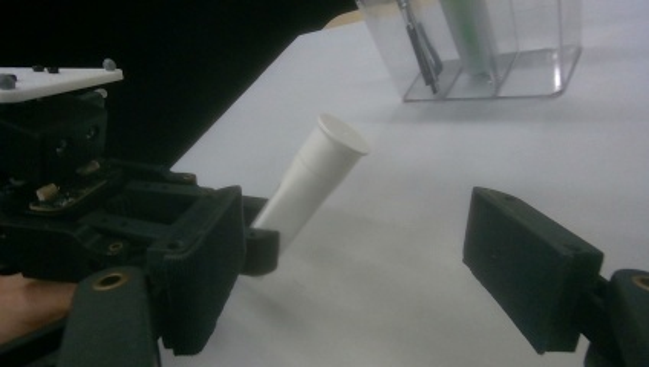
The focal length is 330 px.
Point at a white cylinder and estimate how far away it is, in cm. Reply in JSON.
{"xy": [334, 149], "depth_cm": 13.7}
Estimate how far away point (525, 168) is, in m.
0.200
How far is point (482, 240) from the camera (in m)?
0.091
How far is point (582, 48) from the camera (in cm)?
24.2
